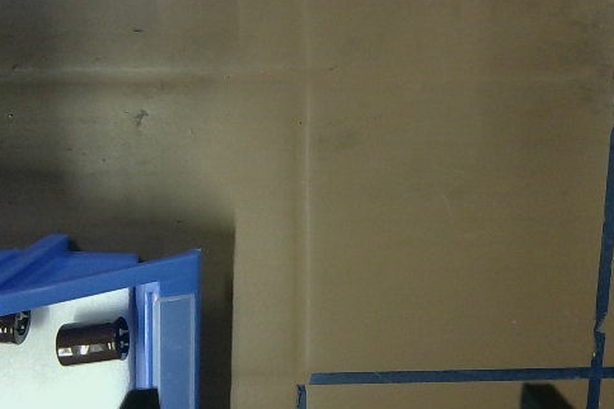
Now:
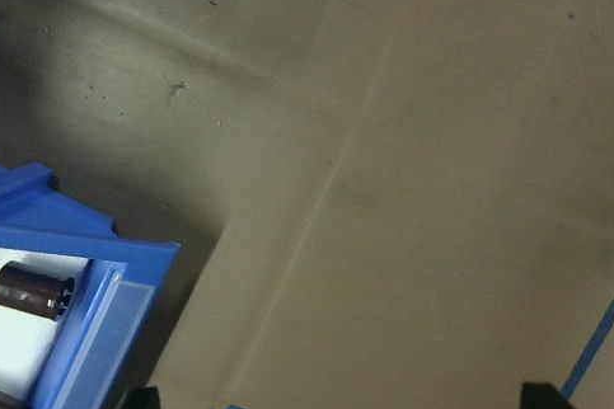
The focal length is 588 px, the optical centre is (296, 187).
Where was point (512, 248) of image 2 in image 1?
[498, 125]
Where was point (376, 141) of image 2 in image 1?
[333, 85]
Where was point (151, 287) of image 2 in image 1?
[191, 295]
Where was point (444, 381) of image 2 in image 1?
[492, 272]
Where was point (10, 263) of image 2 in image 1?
[64, 326]
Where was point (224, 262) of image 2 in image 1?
[249, 250]
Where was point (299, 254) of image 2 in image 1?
[311, 215]
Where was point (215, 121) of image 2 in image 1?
[186, 130]
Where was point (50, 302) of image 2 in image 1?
[110, 345]
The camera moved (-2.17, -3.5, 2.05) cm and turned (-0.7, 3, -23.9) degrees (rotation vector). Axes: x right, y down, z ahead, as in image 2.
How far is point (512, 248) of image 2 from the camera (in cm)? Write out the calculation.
Same point in image 1: (498, 125)
Lens distortion: small
With the camera's turn undone = (498, 125) rotated by (0.7, -3, 23.9) degrees = (474, 199)
Parallax in y = 199 - 248 = -49 px
Pixels from centre = 199 - 187 = 12 px
Depth = (focal length × move down - pixels from centre × move ahead) / parallax = (588 × (-3.5) - 12 × 2.05) / (-49) = (-2058 - 24.6) / (-49) = -2082.6 / (-49) = 42.5 cm
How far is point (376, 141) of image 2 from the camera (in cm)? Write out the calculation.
Same point in image 1: (333, 85)
Lens distortion: small
With the camera's turn undone = (333, 85) rotated by (0.7, -3, 23.9) degrees = (343, 96)
Parallax in y = 96 - 141 = -45 px
Pixels from centre = 96 - 187 = -91 px
Depth = (focal length × move down - pixels from centre × move ahead) / parallax = (588 × (-3.5) - (-91) × 2.05) / (-45) = (-2058 - (-186.55)) / (-45) = -1871.45 / (-45) = 41.6 cm
